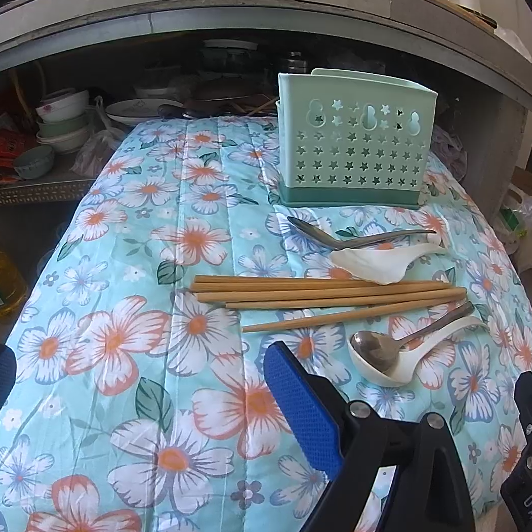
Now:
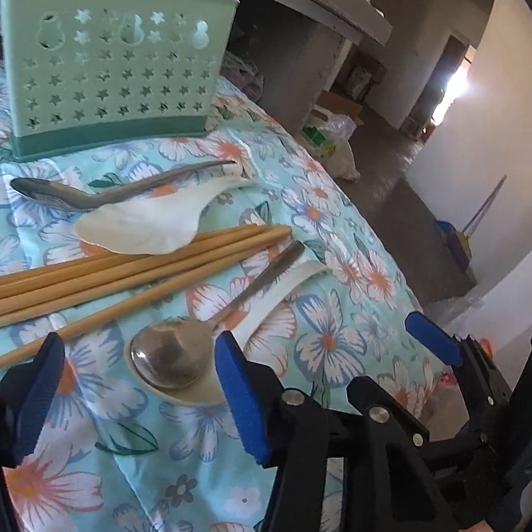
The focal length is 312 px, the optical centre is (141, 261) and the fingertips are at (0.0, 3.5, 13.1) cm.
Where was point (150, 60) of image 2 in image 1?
[381, 143]
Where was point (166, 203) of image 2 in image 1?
[386, 255]
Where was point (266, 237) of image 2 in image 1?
[448, 293]
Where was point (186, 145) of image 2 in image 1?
[403, 214]
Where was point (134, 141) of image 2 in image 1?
[368, 206]
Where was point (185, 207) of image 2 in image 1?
[397, 260]
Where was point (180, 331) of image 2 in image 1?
[381, 340]
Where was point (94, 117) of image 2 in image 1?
[342, 182]
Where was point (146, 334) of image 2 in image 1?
[361, 334]
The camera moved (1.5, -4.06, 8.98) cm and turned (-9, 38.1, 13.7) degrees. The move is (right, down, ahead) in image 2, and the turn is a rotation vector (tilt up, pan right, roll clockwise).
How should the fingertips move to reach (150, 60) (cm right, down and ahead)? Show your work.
Same point in image 1: (381, 143)
Lens distortion: too large to triangulate
Estimated depth ≈ 21.0 cm
Right of the camera ≈ 0.7 cm
Down from the camera ≈ -15.9 cm
From the fingertips = (right, down, depth) − fingertips = (0.7, -15.9, 21.0) − (0.0, 3.5, 13.1) = (0.7, -19.4, 7.9) cm
Would closing now pinch that exact spot? no
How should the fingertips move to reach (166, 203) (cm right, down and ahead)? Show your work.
Same point in image 1: (386, 255)
Lens distortion: too large to triangulate
Estimated depth ≈ 21.4 cm
Right of the camera = (x − centre x) × depth ÷ focal length = (166 − 141) × 21.4 ÷ 312 = 1.7 cm
Down from the camera = (y − centre y) × depth ÷ focal length = (203 − 261) × 21.4 ÷ 312 = -4.0 cm
From the fingertips = (right, down, depth) − fingertips = (1.7, -4.0, 21.4) − (0.0, 3.5, 13.1) = (1.7, -7.5, 8.3) cm
Would closing now pinch that exact spot? no
